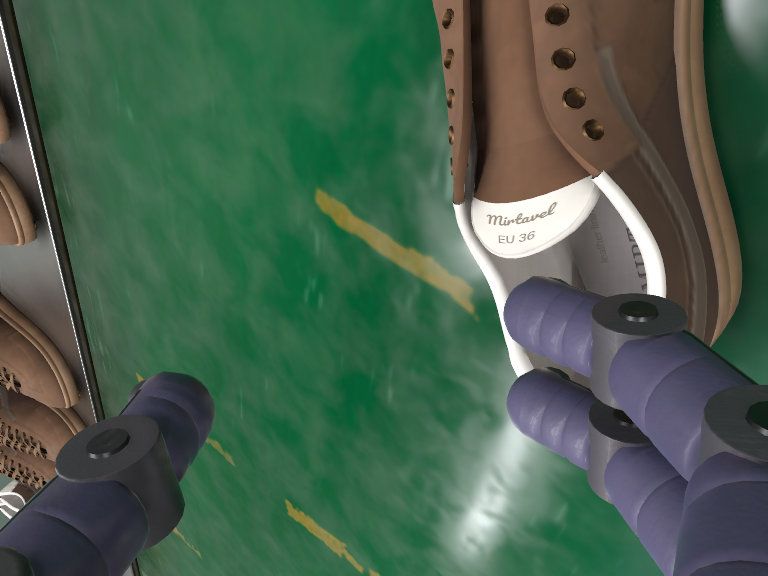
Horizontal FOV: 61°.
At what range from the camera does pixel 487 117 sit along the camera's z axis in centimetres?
21.1

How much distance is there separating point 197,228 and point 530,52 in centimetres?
35.6

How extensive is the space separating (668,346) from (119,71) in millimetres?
489

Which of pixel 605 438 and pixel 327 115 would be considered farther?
pixel 327 115

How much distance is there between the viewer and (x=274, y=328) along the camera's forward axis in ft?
1.60

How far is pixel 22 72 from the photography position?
1.865 feet

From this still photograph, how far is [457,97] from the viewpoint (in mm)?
208

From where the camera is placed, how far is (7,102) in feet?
1.99

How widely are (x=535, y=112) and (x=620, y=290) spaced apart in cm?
10.5

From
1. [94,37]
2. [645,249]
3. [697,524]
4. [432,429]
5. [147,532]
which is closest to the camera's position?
[697,524]

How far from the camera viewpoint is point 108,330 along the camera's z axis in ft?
2.35

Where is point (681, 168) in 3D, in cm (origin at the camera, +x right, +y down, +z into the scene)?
(9.6, -3.9, 20.9)

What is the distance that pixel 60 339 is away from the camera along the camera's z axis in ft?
2.69

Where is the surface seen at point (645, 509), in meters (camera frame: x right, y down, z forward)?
(0.029, 0.025, 0.072)

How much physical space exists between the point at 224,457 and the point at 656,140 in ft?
1.87

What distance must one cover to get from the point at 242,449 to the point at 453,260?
0.37m

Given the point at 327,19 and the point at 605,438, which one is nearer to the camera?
the point at 605,438

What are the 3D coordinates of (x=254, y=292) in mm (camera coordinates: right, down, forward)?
(-97, 3, 484)

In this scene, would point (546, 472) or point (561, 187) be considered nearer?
point (561, 187)

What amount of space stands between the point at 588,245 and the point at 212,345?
15.22 inches

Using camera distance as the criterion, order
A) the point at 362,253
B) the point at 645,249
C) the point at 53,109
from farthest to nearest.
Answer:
the point at 53,109
the point at 362,253
the point at 645,249

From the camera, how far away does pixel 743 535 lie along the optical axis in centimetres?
4.6

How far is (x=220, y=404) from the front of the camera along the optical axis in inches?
24.06
